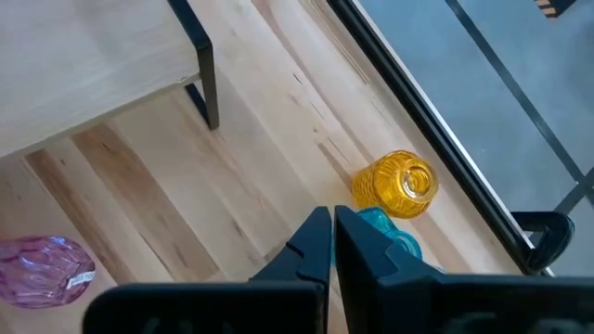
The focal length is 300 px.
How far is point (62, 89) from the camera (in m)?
0.19
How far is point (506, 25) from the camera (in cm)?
171.5
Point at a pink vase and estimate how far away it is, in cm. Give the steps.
Pixel: (46, 263)
Edges: (47, 237), (47, 307)
Apparent size = 307 − 237 = 70 px
Physical size ≈ 5.9 cm
Distance = focal length × physical size ÷ apparent size = 300 × 5.9 ÷ 70 = 25.3 cm
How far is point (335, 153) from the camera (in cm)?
38.7
